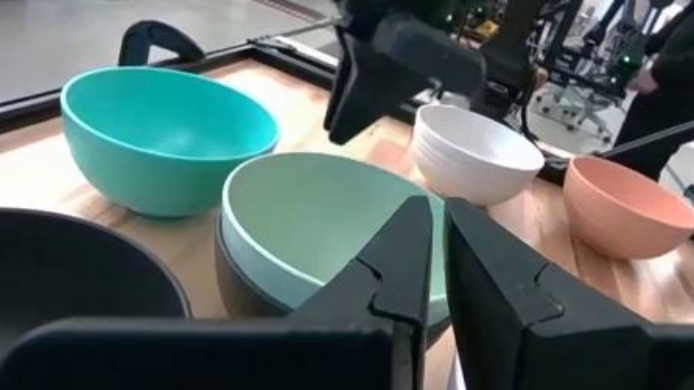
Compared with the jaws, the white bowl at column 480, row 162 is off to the right.
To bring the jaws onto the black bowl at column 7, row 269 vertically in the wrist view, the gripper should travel 3.1 inches down.
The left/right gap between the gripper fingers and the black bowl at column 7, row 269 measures 7.3 inches to the left.
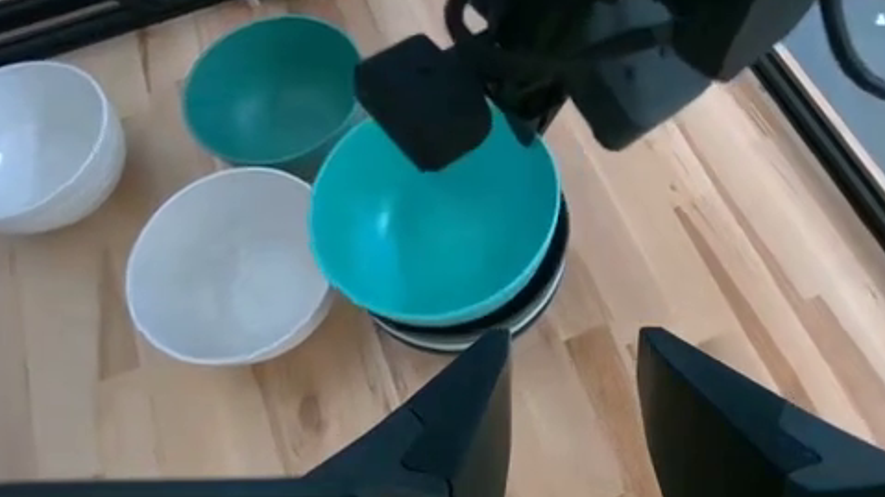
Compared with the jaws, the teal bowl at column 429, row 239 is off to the left.
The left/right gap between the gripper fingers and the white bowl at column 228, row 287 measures 9.6 inches to the left.
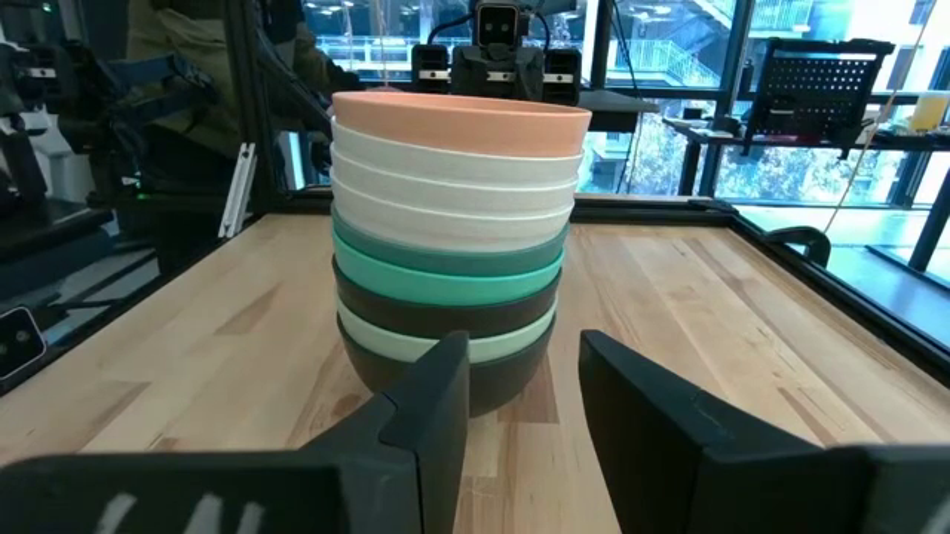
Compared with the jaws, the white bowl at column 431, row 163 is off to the left.
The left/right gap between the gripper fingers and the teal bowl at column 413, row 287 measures 1.9 inches to the left.
